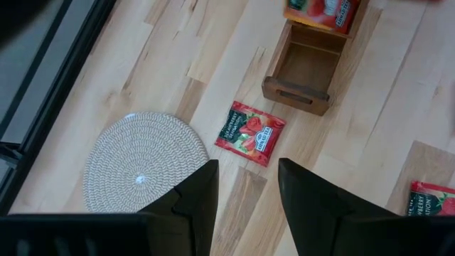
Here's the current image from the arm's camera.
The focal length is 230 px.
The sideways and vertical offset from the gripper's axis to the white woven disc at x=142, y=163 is 13 cm left and 10 cm down.
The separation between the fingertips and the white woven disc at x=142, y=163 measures 26 cm.
